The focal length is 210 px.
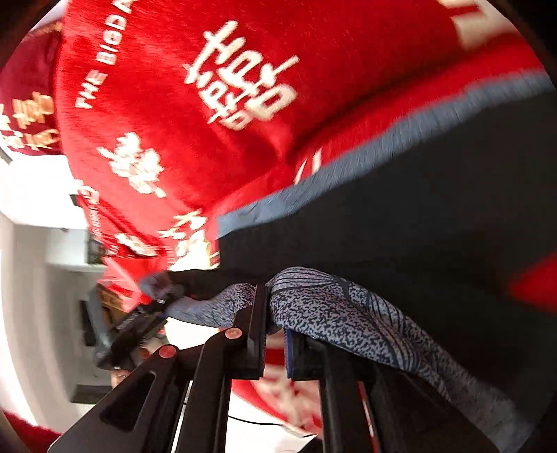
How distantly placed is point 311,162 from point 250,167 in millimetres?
130

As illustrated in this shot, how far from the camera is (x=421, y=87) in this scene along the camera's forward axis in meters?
0.133

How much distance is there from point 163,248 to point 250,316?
2.991 feet

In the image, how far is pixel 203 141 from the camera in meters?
0.295

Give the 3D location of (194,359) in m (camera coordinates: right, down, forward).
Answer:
(-0.031, 0.047, 0.069)

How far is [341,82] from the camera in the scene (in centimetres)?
16.9

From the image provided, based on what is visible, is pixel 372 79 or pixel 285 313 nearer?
pixel 285 313

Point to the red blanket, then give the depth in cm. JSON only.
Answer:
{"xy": [208, 139], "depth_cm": 29.1}

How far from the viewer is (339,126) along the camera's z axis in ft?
0.715

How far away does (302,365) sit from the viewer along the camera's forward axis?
6.6 centimetres

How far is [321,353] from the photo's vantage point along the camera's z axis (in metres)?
0.070

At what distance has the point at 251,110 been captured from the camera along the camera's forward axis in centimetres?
23.4

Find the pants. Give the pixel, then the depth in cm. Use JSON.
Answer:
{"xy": [348, 313], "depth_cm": 7.8}

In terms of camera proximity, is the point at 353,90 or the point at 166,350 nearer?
the point at 166,350

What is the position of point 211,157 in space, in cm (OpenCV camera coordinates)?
(-10.5, -13.1, 32.7)

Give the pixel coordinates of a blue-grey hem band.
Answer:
(383,139)

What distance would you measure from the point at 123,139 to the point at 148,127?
79 millimetres

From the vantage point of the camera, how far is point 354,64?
14.3 centimetres

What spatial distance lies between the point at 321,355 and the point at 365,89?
9.30 inches

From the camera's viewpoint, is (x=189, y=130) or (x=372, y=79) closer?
(x=372, y=79)
